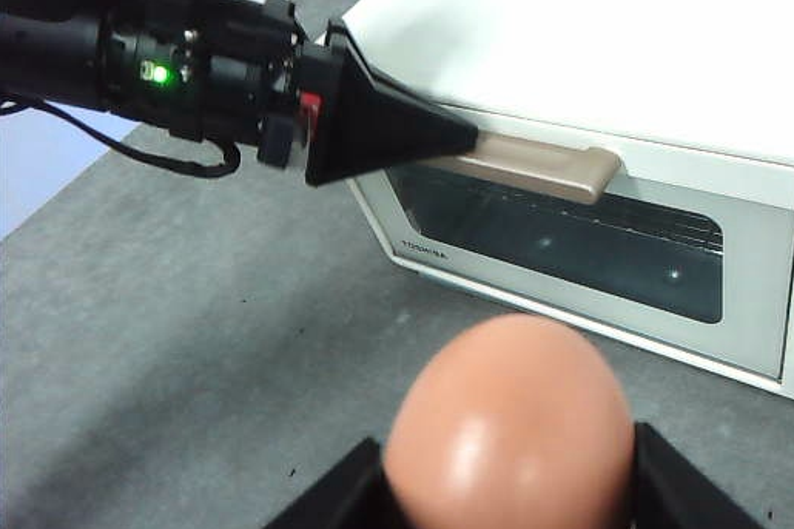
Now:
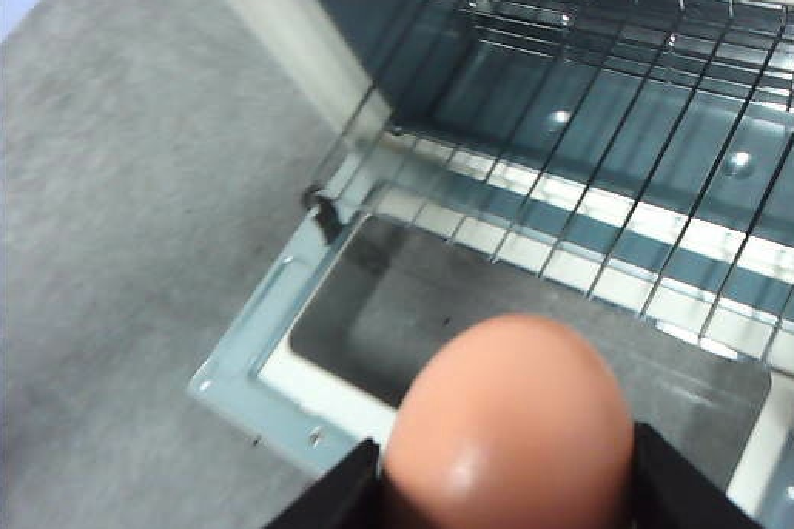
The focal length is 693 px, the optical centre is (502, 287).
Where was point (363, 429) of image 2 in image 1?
hidden
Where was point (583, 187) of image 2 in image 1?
[564, 281]
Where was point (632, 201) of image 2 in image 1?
[598, 291]
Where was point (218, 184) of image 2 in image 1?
[270, 281]
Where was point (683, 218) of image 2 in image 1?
[634, 302]
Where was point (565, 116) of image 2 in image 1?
[548, 240]
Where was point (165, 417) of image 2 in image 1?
[213, 456]
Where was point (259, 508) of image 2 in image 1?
hidden
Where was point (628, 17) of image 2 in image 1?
hidden
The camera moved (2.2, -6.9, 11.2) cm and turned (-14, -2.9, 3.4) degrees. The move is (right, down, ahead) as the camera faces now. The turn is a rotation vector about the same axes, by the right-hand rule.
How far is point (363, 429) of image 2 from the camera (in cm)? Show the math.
Match in image 1: hidden, so can't triangulate
Estimated depth ≈ 36.5 cm
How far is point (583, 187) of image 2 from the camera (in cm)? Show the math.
Match in image 1: (564, 281)
Lens distortion: small
With the camera's turn undone = (564, 281) rotated by (14, 2.9, -3.4) degrees = (597, 102)
Shift in y = 102 - 187 = -85 px
Pixels from centre = 102 - 287 = -185 px
Depth = (focal length × move down - pixels from centre × move ahead) / shift = (693 × (-6.9) - (-185) × 11.2) / (-85) = (-4781.7 - (-2072)) / (-85) = -2709.7 / (-85) = 31.9 cm
